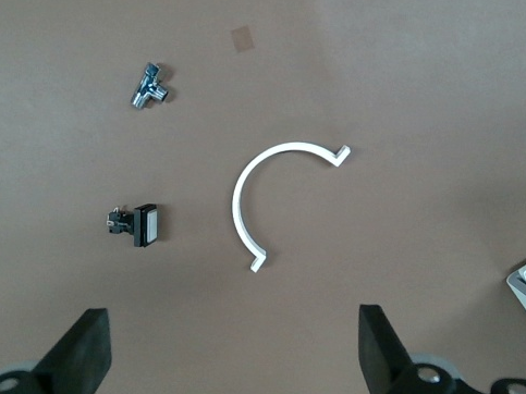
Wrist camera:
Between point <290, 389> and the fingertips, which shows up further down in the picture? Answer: Point <290, 389>.
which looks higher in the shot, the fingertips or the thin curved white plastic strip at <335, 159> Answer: The thin curved white plastic strip at <335, 159>.
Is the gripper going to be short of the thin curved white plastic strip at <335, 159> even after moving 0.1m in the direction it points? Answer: Yes.
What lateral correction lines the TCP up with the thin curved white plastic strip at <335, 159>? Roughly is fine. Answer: Right 4in.
